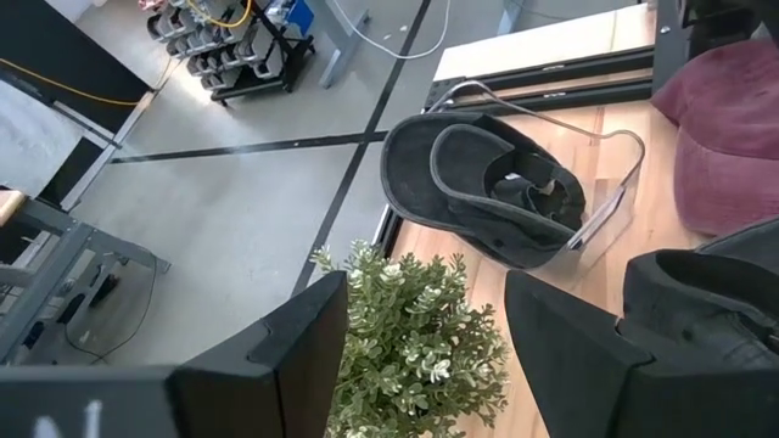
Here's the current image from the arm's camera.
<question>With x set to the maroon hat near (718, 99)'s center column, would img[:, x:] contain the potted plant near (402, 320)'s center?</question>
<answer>No</answer>
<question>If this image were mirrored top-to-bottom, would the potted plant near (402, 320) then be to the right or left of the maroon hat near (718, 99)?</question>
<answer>Left</answer>
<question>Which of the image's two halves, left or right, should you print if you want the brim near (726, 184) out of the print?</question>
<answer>Left</answer>
